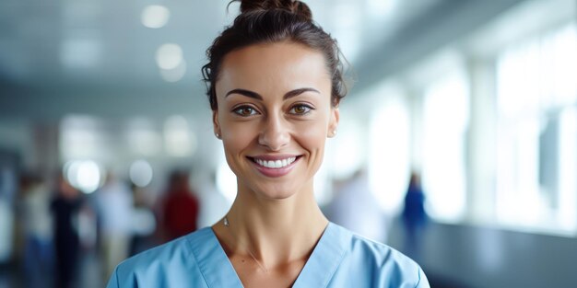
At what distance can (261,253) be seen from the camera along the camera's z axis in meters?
1.47

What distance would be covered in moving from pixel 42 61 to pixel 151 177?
5003 millimetres

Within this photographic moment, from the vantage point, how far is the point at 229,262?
147 centimetres

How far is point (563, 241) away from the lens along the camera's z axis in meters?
5.57

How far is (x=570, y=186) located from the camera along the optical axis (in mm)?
7105

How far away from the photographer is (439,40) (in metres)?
9.18

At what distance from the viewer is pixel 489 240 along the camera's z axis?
7.45 m

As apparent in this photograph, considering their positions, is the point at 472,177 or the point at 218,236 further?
the point at 472,177

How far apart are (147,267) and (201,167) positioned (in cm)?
1529

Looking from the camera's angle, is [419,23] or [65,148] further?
[65,148]

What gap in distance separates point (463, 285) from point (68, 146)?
1104 cm

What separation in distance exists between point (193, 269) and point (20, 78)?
14.0m

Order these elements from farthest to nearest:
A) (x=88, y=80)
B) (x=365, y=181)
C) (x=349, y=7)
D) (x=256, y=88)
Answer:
(x=88, y=80) → (x=349, y=7) → (x=365, y=181) → (x=256, y=88)

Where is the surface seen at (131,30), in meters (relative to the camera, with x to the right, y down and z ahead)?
(-2.03, -1.47, 9.68)

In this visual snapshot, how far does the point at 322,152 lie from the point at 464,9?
705 centimetres

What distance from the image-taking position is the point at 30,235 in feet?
29.3

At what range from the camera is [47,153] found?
644 inches

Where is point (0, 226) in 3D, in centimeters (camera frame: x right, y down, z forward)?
(-392, 113, 1020)

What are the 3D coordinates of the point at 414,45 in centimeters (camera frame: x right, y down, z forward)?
(170, -133, 1011)

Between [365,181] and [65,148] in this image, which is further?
[65,148]

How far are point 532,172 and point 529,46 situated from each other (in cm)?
135

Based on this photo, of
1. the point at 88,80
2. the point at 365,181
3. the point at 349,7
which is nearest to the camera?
the point at 365,181

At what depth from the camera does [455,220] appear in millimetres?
10398
